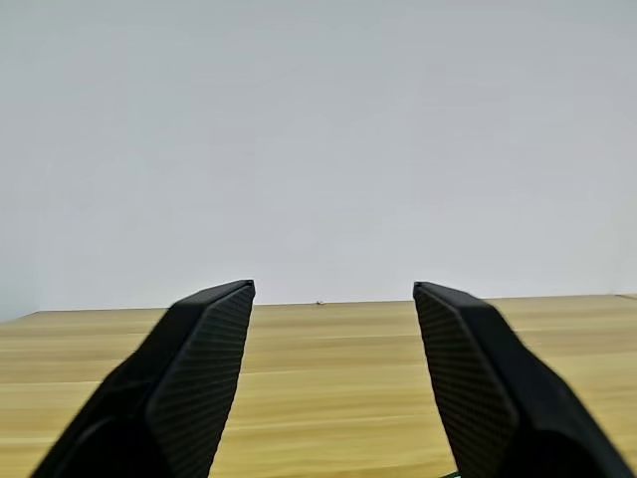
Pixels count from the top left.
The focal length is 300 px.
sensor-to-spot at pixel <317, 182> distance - 55.6 cm
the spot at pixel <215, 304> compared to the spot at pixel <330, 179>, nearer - the spot at pixel <215, 304>
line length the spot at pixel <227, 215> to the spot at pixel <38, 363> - 35.7 cm
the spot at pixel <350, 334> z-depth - 53.0 cm
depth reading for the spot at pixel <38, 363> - 43.7 cm
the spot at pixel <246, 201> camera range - 55.6 cm
